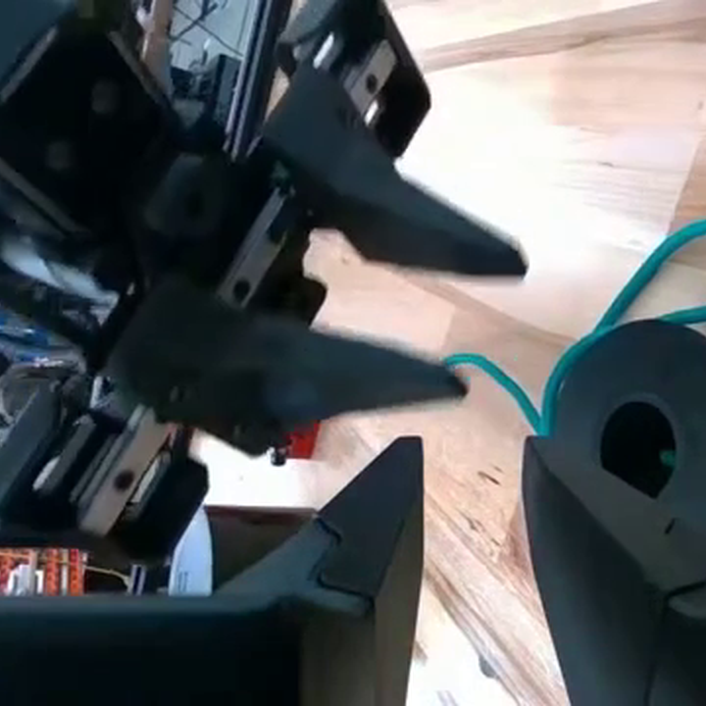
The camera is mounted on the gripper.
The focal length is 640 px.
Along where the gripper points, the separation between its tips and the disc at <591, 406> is 7cm.
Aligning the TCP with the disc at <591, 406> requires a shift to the right.
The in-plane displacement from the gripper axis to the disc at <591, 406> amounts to 4cm right and 2cm down.
